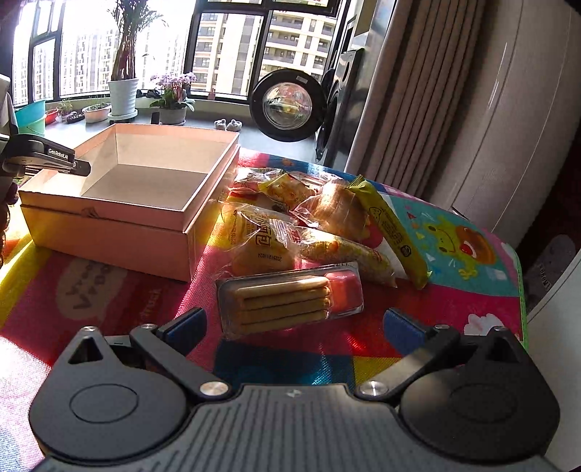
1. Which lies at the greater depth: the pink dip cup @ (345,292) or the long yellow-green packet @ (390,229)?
the long yellow-green packet
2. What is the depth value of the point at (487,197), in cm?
57.0 centimetres
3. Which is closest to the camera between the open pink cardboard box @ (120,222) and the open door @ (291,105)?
the open pink cardboard box
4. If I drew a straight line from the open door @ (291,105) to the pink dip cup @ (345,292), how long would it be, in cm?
170.6 centimetres
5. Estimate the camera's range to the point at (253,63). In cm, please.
209.9 centimetres
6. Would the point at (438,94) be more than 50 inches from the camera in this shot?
no
